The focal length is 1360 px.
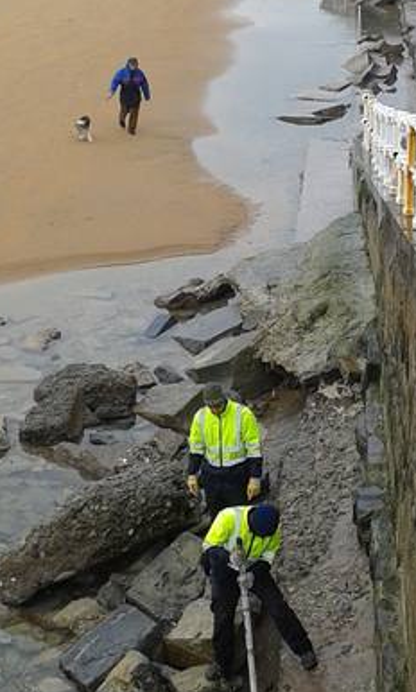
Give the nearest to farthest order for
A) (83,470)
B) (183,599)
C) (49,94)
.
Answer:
(183,599) < (83,470) < (49,94)

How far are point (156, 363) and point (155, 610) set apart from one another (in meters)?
4.24

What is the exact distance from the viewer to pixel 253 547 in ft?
24.2

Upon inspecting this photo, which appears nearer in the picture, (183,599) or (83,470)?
(183,599)

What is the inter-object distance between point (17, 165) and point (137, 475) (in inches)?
382

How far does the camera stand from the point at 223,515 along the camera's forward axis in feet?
24.2

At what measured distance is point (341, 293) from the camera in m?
11.1

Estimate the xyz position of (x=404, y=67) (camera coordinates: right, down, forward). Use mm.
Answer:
(3167, -4498, 21597)

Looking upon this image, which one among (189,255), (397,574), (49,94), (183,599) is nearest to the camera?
(397,574)

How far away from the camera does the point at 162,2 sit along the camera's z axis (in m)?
31.0

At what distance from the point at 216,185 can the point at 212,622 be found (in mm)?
10258

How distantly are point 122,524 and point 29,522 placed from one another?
1.13 metres

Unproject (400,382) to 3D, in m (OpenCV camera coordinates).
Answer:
(1.08, 0.20, 7.61)

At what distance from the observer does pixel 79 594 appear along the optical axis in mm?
8863

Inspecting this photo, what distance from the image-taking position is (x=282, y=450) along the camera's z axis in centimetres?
988

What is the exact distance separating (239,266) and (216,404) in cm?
666

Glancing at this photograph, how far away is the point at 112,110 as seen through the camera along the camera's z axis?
21.0 meters

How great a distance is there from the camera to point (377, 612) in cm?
716

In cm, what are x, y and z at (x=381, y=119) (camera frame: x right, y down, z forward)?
(142, -187, 1106)

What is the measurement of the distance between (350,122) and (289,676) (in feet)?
45.2

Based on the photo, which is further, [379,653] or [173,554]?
[173,554]

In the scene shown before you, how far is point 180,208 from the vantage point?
1650 centimetres

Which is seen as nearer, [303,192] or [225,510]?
[225,510]
